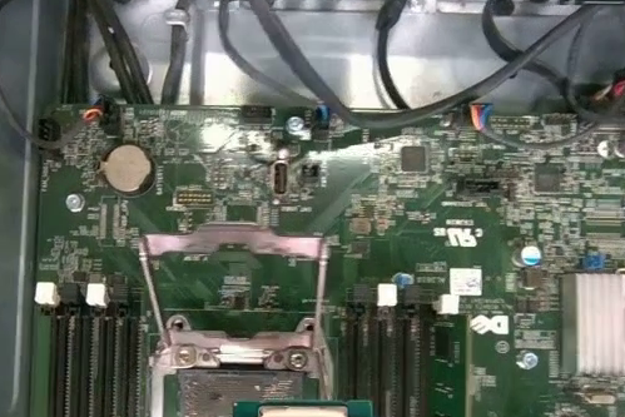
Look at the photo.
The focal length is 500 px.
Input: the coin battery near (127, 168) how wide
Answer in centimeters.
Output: Looks like 2.4 centimeters.
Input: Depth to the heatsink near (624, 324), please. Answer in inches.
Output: The camera is 7.9 inches from the heatsink near (624, 324).
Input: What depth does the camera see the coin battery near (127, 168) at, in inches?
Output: 8.2 inches from the camera.
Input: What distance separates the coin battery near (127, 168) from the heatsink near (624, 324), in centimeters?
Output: Straight line: 21.5 centimeters.
